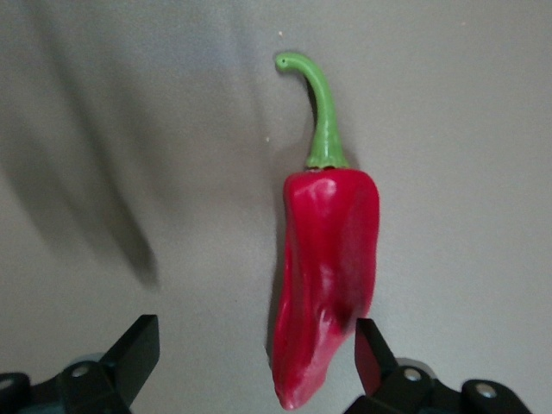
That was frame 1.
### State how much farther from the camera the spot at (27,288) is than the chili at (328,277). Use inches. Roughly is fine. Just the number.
1

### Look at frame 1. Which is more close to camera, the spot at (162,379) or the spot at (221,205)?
spot at (221,205)

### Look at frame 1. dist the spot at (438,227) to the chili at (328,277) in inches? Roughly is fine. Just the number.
3

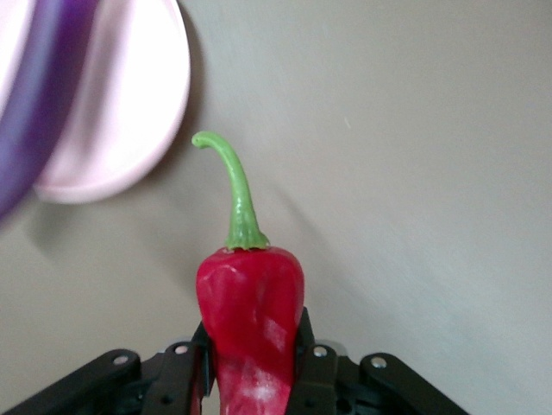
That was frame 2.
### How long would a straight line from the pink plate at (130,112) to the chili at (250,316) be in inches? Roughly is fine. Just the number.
8

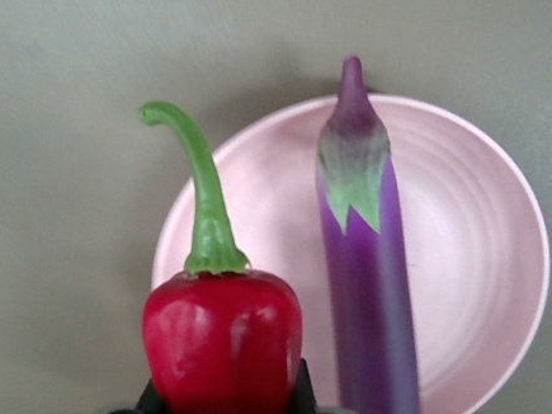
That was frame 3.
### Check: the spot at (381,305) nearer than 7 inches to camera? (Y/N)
N

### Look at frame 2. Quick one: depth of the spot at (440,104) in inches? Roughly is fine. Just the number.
10

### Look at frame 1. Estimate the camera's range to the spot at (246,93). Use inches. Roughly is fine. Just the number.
6

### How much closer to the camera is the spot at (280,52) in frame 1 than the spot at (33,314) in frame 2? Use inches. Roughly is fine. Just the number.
6

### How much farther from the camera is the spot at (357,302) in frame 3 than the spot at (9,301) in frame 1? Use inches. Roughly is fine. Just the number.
2

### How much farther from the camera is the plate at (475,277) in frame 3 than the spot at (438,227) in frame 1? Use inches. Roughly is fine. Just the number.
4

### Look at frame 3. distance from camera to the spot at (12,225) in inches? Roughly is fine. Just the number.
10

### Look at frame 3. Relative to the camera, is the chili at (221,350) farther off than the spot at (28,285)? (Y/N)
N

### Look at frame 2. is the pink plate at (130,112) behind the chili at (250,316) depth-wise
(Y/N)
Y

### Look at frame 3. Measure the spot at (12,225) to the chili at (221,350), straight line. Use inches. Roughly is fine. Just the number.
7

